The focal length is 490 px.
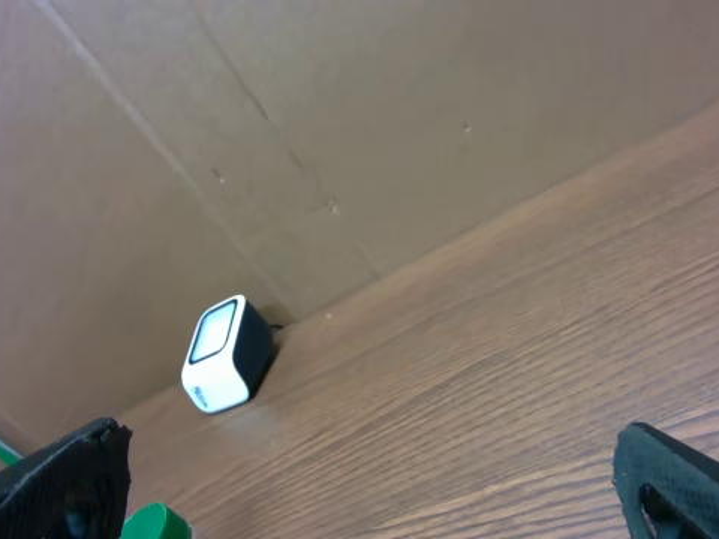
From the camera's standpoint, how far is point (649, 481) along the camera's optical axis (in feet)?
0.264

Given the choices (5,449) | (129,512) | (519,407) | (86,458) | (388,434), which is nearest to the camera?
(86,458)

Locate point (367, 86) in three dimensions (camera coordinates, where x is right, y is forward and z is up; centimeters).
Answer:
(1.0, 55.4, 21.0)

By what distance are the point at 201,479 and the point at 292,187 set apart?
0.351 metres

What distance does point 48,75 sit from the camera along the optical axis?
0.600 metres

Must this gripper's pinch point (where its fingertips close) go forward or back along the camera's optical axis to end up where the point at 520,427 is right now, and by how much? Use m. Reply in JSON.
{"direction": "forward", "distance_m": 0.225}

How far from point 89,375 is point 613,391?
2.720 ft

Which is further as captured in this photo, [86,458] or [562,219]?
[562,219]

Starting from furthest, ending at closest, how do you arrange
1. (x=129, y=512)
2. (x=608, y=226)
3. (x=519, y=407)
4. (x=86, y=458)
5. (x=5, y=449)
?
(x=5, y=449)
(x=129, y=512)
(x=608, y=226)
(x=519, y=407)
(x=86, y=458)

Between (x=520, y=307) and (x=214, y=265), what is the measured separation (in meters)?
0.443

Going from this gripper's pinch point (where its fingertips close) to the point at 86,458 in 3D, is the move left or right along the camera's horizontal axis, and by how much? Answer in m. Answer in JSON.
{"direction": "left", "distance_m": 0.051}

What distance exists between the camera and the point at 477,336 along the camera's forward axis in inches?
16.93

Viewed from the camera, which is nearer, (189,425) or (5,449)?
(189,425)

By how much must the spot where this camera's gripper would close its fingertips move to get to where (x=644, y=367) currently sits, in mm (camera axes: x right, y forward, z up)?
(177, 204, -28)

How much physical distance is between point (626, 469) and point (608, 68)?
21.26 inches

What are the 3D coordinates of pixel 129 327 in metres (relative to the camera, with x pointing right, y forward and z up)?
(-0.358, 0.776, -0.090)

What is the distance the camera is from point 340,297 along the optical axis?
27.18 inches

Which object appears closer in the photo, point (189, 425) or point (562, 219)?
point (562, 219)

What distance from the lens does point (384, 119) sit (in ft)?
1.865

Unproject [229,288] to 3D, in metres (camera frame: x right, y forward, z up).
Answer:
(-0.186, 0.713, -0.027)

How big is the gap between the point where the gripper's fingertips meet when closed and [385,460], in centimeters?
29.8

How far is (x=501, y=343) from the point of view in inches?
15.84

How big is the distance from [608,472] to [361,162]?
0.437m

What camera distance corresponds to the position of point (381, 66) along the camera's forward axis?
542 millimetres

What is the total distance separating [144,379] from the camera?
827mm

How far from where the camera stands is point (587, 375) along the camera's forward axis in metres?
0.321

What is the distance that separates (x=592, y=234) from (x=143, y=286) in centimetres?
61.4
